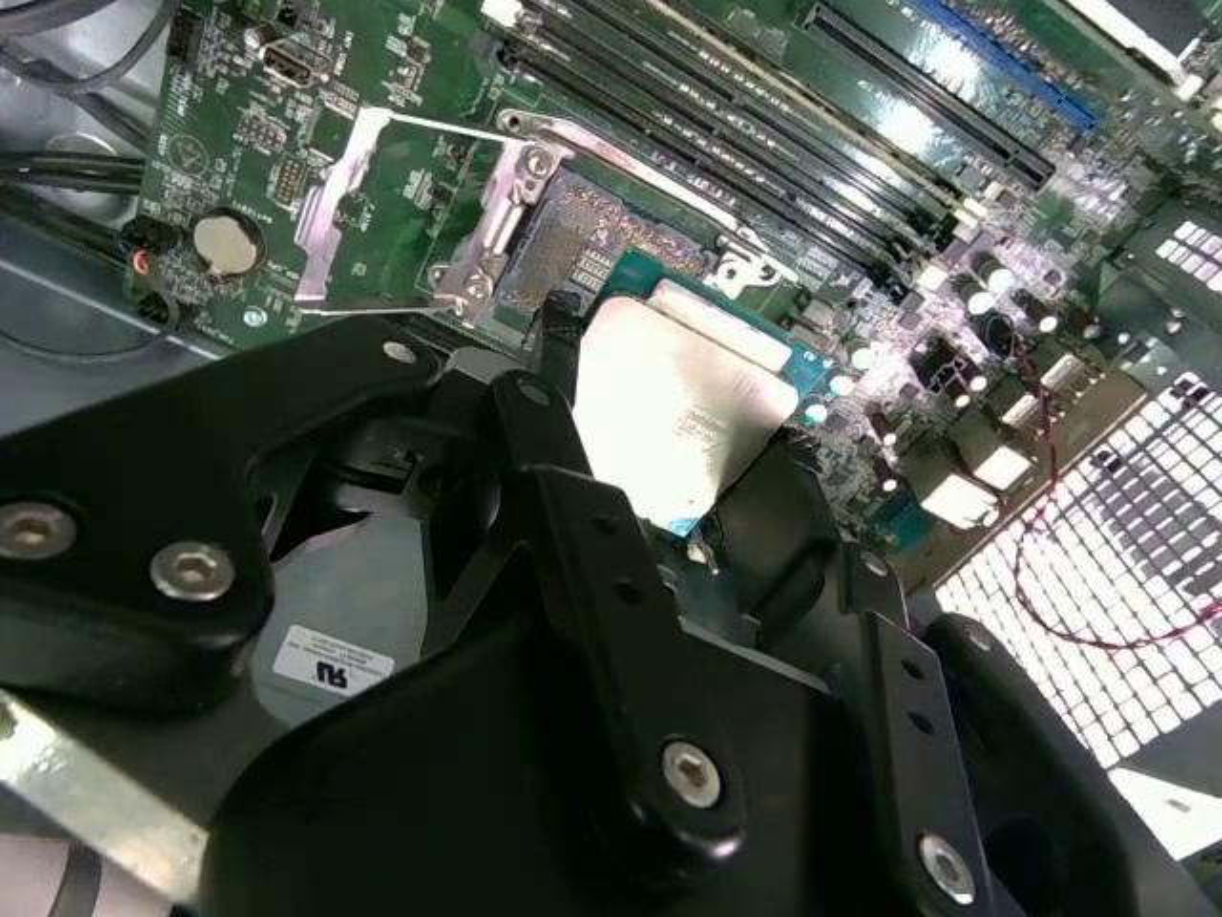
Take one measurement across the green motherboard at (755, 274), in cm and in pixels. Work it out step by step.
Real size ≈ 31.7 cm
Opposite edges: (163, 274), (1100, 274)
Size in the image = 1100 - 163 = 937 px
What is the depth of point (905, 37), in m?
0.209
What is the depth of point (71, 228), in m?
0.263
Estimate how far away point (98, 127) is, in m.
0.246
